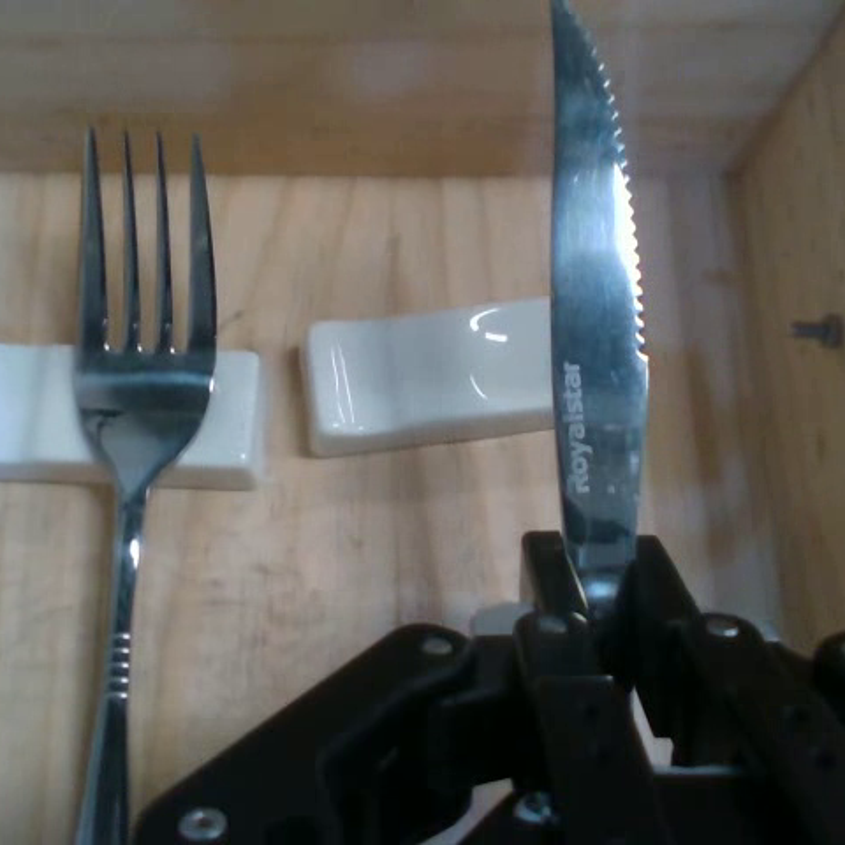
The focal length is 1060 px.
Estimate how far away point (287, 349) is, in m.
0.282
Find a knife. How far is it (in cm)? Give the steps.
Position in the image: (597, 294)
Opposite edges: (551, 309), (641, 309)
Apparent span = 641 - 551 = 90 px
Physical span: about 1.4 cm
Depth = focal length * physical span / apparent span = 1060 * 1.4 / 90 = 16.5 cm
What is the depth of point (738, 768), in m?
0.115
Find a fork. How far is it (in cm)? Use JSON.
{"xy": [139, 395], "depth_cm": 25.3}
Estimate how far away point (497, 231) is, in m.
0.298
